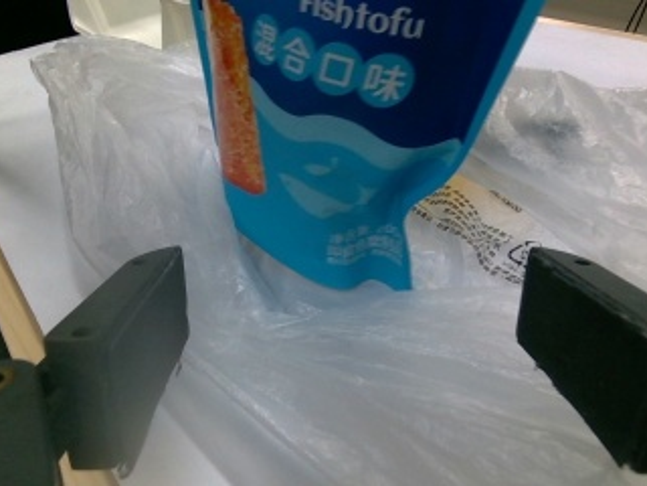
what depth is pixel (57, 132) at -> 13.2 in
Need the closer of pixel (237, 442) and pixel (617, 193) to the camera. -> pixel (237, 442)
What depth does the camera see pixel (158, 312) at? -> 3.2 in
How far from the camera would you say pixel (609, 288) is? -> 3.2 in
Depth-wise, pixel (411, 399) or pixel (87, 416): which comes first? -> pixel (87, 416)
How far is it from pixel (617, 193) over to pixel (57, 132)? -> 15.2 in
